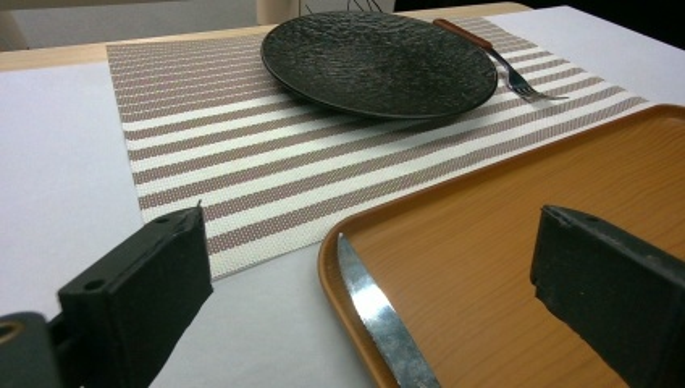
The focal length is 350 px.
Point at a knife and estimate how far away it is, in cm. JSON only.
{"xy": [412, 372], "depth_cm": 14.0}
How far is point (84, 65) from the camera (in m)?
0.299
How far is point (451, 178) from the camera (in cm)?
22.1
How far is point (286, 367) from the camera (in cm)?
14.2
